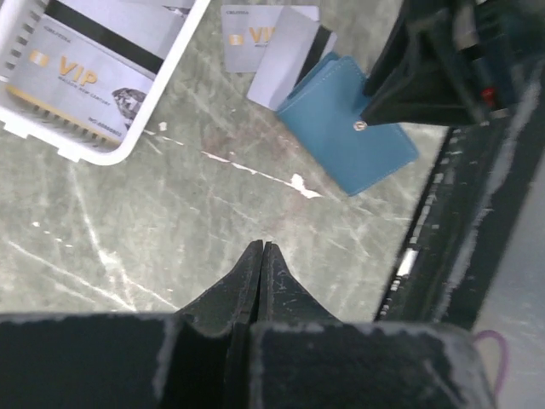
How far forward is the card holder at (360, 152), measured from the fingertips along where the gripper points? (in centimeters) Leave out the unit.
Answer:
15.7
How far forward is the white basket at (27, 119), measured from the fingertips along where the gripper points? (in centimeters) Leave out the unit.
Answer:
12.1
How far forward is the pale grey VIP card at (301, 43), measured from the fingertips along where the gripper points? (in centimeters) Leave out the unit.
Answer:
23.4
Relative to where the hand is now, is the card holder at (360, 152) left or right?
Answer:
right
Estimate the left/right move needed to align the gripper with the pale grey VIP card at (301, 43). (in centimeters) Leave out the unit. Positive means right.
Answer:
2.1
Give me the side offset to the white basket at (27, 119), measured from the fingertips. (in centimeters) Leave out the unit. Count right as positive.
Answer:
-16.8
